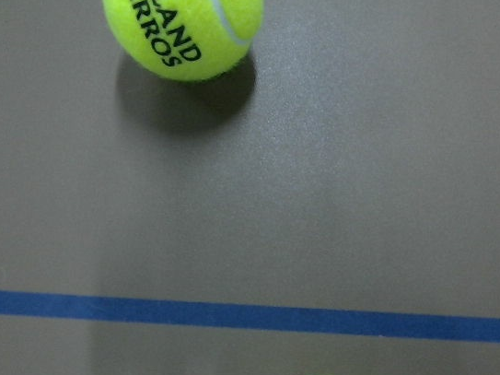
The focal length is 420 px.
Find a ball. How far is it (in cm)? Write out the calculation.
Pixel: (188, 30)
Opposite edges: (112, 31), (256, 31)
Apparent size = 256 - 112 = 144 px
Physical size ≈ 6.0 cm
Depth = focal length * physical size / apparent size = 420 * 6.0 / 144 = 17.5 cm
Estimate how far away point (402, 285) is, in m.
0.189
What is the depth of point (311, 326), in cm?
18.3
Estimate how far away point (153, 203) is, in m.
0.198
